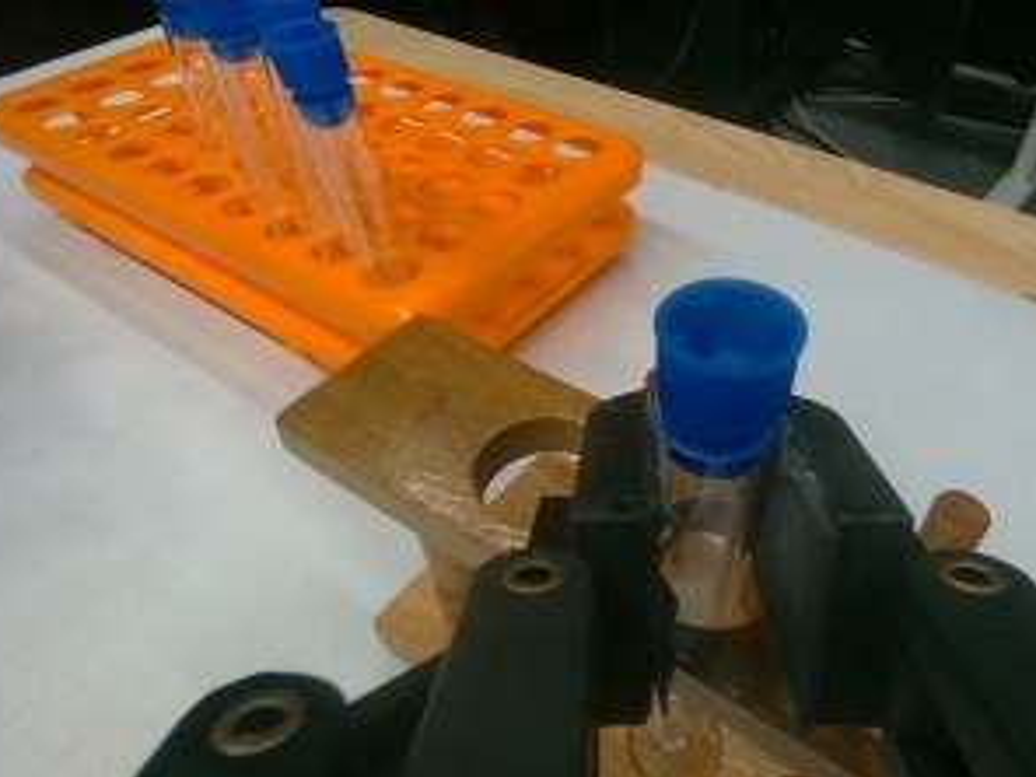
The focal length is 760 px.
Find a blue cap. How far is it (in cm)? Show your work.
Pixel: (729, 323)
Edge pixels: (731, 281), (731, 474)
Apparent size = 474 − 281 = 193 px
Real size ≈ 1.9 cm
Distance from the camera = focal length × real size / apparent size = 760 × 1.9 / 193 = 7.5 cm
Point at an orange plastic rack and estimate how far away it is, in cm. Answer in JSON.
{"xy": [512, 180], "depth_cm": 25.5}
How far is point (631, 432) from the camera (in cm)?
8.8
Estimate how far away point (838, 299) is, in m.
0.288
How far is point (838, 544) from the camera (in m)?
0.070
